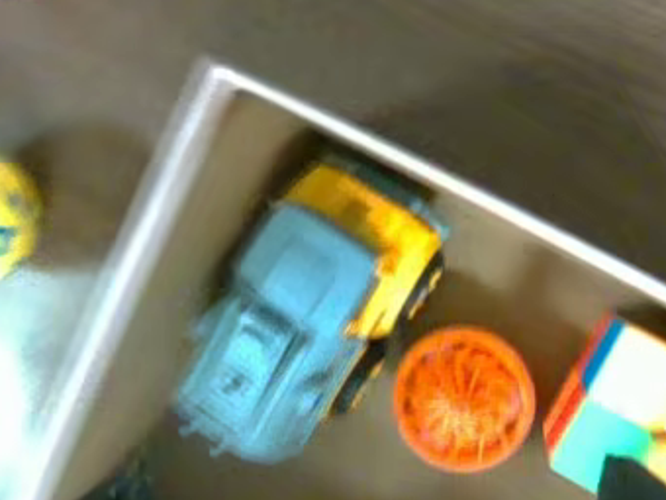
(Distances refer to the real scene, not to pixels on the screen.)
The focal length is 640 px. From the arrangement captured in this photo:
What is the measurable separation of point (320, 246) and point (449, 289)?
7.6cm

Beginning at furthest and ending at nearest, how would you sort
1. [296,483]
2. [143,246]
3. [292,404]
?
[296,483], [292,404], [143,246]

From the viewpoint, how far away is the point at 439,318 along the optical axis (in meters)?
0.255

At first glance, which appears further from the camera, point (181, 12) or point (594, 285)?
point (181, 12)

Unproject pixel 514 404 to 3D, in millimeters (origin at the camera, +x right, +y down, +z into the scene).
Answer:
(67, 57, 230)

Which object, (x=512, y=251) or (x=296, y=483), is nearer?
(x=512, y=251)

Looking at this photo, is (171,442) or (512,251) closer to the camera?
(512,251)

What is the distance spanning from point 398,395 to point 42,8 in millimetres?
247

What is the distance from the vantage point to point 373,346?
9.26 inches

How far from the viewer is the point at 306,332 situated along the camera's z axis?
201 millimetres

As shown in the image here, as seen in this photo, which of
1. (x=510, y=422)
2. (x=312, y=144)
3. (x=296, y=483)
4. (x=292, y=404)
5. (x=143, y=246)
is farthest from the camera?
(x=296, y=483)

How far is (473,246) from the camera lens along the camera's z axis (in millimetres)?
251

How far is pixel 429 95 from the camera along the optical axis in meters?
0.258

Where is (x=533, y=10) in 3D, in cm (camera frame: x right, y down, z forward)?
(7.9, -9.3, 24.6)

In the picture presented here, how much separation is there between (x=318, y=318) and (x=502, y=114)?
0.376 feet

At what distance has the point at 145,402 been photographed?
24.2 centimetres

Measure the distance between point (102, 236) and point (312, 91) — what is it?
119 mm

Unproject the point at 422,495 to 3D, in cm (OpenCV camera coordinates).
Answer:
(3.7, 10.1, 25.8)

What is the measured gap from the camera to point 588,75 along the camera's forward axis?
24.0cm

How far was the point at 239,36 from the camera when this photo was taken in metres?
0.283

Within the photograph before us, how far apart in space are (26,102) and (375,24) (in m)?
0.173

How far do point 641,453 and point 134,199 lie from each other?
0.231 metres

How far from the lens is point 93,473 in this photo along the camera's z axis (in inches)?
9.03
